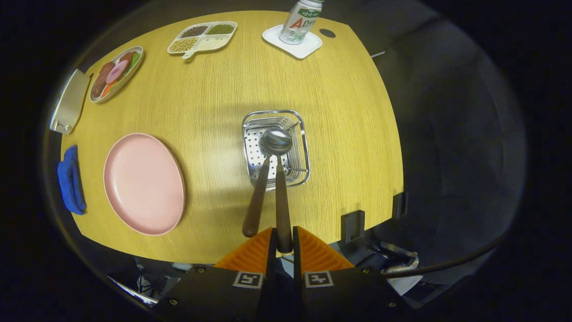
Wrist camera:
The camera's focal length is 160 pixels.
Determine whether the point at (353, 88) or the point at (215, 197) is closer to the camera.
the point at (215, 197)

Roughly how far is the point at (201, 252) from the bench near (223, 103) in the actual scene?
336 millimetres

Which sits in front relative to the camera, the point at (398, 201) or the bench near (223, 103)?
the bench near (223, 103)

